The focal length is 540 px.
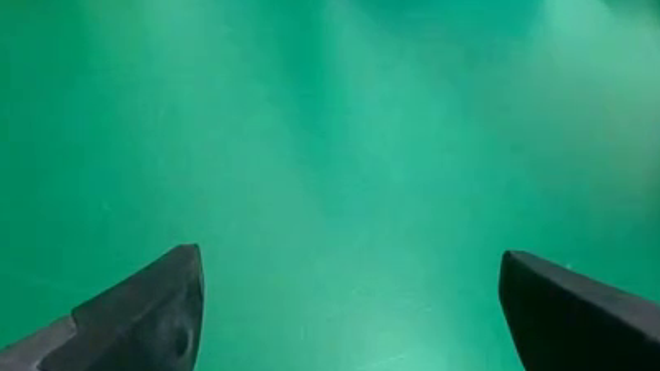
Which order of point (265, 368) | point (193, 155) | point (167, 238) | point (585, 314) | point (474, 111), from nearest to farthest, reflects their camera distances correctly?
point (585, 314), point (265, 368), point (167, 238), point (193, 155), point (474, 111)

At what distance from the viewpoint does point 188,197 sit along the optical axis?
0.250 metres

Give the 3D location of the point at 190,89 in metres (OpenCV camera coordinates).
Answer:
(-0.078, -0.053, 0.291)

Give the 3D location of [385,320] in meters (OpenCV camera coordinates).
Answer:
(0.023, 0.055, 0.220)

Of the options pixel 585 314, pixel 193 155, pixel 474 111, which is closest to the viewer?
pixel 585 314

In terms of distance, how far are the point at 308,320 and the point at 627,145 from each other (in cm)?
19.6

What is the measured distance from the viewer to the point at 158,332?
7.9 centimetres

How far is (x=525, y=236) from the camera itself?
0.249m

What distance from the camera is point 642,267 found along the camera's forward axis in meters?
0.242

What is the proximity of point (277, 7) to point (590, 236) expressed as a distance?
22.5cm

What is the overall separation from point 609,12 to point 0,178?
1.244 ft

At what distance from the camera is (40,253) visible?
22.7cm

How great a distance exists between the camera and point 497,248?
24.4cm

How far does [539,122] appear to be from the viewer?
293 millimetres

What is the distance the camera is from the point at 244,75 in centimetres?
30.1

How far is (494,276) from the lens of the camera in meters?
0.235

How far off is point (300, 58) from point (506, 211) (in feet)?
0.475

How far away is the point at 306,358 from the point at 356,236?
6.0 cm

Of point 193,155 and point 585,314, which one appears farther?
point 193,155

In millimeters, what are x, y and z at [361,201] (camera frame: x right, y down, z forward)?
(15, 8, 254)

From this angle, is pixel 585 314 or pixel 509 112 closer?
pixel 585 314
